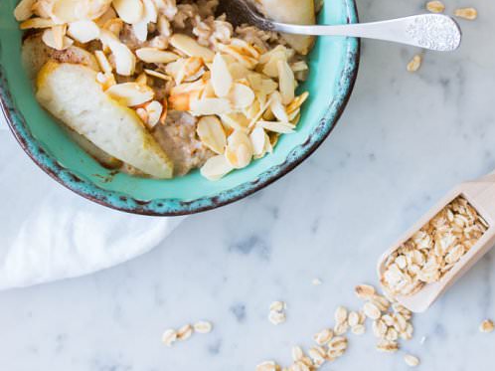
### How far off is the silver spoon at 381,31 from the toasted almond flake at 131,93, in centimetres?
Between the toasted almond flake at 131,93 and the silver spoon at 381,31, the distance is 10.5cm.

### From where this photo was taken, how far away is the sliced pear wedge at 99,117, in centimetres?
From where the picture was taken, the sliced pear wedge at 99,117 is about 51.1cm away.

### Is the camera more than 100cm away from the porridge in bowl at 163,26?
No.

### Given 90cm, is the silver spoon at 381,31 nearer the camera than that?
Yes.

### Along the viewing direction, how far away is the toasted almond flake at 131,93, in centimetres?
Measured from the camera, the toasted almond flake at 131,93 is 51.3cm away.

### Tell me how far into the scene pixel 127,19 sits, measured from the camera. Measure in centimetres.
The z-distance from the camera to pixel 127,19 is 51.5cm.

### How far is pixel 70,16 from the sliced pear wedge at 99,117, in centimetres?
A straight line from pixel 70,16 to the sliced pear wedge at 99,117 would be 4.3cm long.

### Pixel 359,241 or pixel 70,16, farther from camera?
From the camera's viewpoint, the farther of pixel 359,241 and pixel 70,16 is pixel 359,241.

